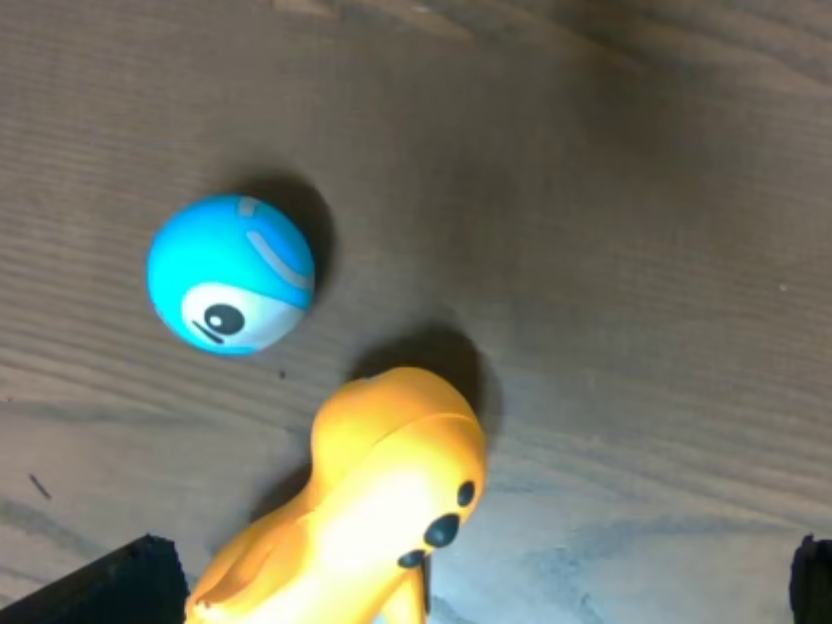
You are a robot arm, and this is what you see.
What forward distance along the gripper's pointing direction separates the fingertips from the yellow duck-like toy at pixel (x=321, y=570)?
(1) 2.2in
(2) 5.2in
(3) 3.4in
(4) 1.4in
3
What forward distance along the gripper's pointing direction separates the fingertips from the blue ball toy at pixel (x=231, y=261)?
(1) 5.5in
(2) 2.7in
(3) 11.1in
1
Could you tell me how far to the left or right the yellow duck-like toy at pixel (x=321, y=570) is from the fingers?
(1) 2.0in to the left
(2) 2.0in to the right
1
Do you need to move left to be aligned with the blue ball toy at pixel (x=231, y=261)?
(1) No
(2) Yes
2
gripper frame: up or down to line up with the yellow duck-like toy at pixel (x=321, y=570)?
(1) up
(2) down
2
